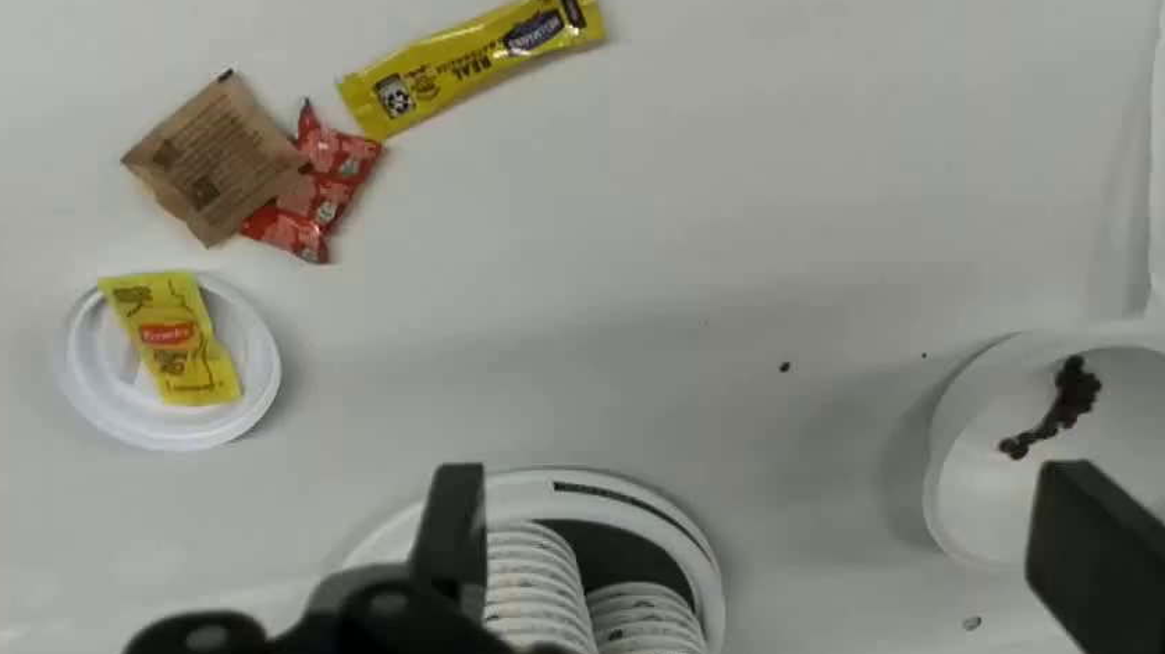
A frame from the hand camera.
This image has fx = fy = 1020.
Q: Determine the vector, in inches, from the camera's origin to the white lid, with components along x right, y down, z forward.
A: (-8.5, 0.1, 18.1)
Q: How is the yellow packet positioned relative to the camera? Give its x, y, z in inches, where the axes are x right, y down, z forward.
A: (-1.5, -4.9, 15.9)
